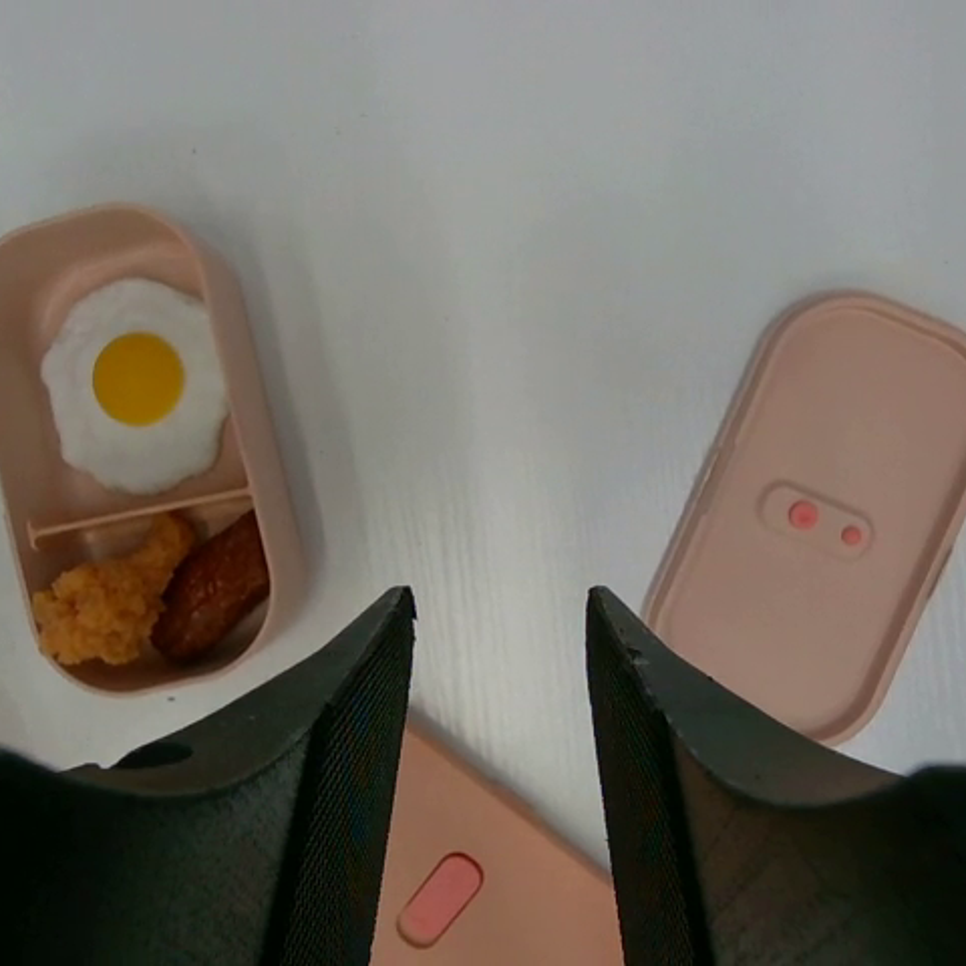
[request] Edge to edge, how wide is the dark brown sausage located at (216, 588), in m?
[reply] 0.033
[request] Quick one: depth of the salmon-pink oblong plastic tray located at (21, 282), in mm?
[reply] 322
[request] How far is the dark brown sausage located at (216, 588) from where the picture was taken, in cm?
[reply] 32.1
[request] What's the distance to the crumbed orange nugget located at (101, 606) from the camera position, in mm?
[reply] 288
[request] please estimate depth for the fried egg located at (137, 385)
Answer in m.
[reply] 0.336
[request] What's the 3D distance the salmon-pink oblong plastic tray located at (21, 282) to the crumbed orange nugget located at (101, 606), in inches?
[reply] 5.6
